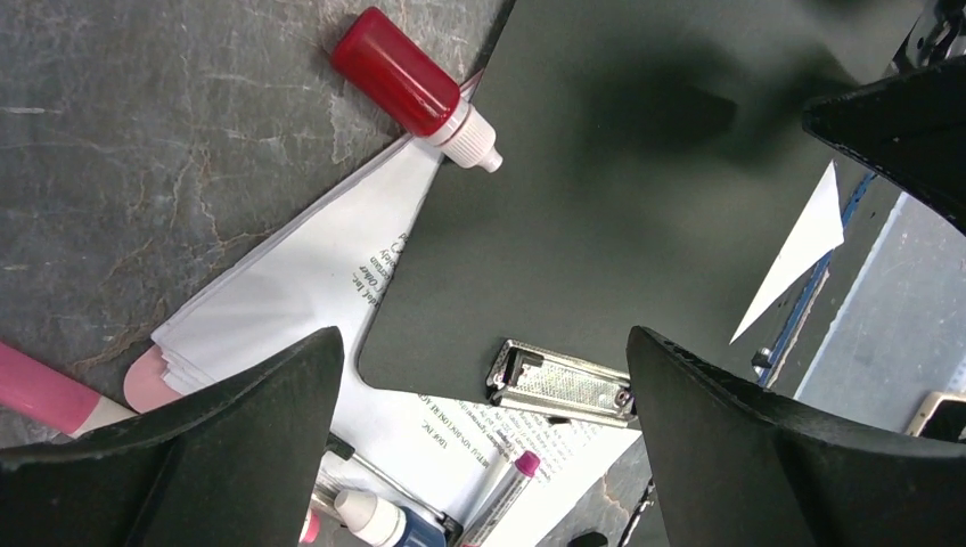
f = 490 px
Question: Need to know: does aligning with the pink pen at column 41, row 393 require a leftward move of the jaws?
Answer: yes

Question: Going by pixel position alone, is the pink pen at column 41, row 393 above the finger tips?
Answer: no

